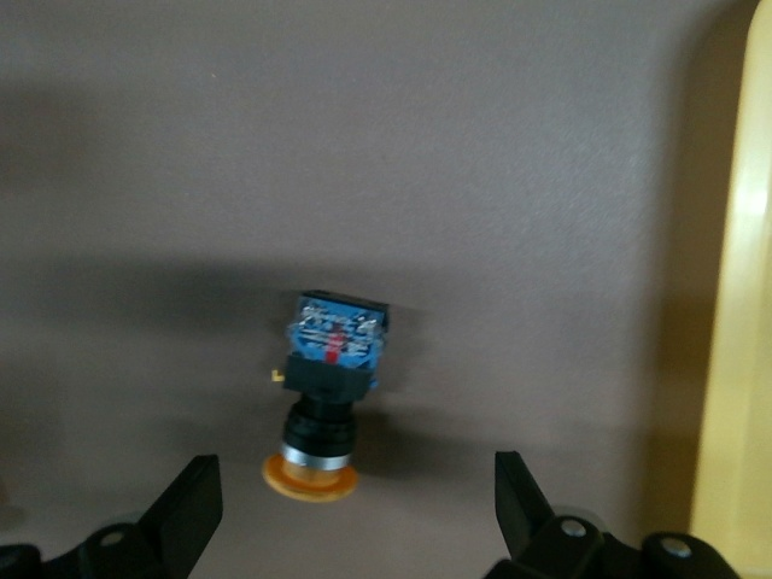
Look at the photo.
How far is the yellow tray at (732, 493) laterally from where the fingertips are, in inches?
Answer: Looks like 5.3 in to the right.
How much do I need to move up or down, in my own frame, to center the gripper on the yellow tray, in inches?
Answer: About 0.6 in down.
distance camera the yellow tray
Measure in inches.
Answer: It's roughly 6.6 in from the lens.
